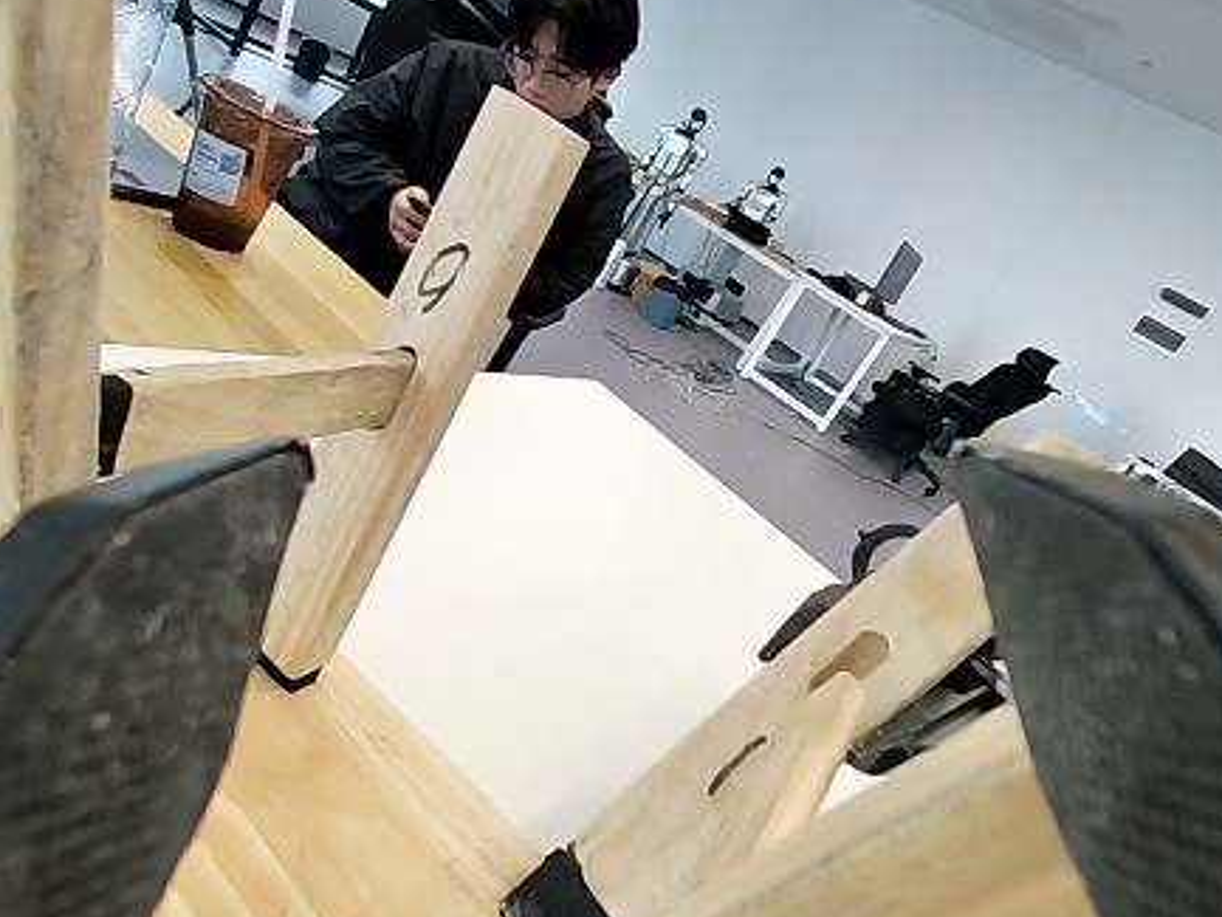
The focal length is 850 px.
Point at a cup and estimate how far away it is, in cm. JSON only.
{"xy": [249, 145], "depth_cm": 67.1}
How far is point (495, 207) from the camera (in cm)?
25.6
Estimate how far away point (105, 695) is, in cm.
6.0
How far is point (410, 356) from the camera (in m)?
0.27
